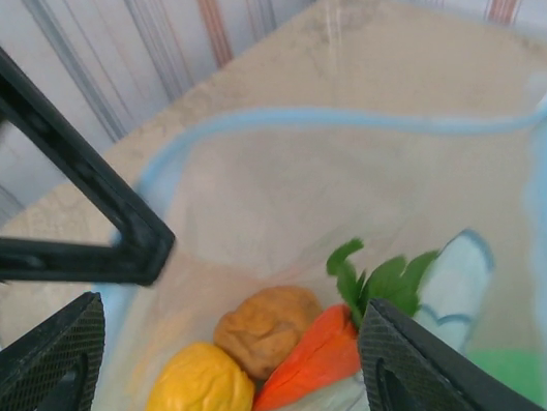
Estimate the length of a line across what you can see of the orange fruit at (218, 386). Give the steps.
Physical span ≈ 7.2 cm
Opposite edges: (154, 386), (254, 386)
Span in the image = 254 - 154 = 100 px
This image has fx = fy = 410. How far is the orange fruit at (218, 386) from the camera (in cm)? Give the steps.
Depth = focal length · physical span / span in the image = 410 · 7.2 / 100 = 29.5 cm
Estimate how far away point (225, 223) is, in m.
0.446
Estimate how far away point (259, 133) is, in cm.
52.1
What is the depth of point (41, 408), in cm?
7.8
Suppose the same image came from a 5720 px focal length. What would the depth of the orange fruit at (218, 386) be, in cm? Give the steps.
Depth = focal length · physical span / span in the image = 5720 · 7.2 / 100 = 411.8 cm
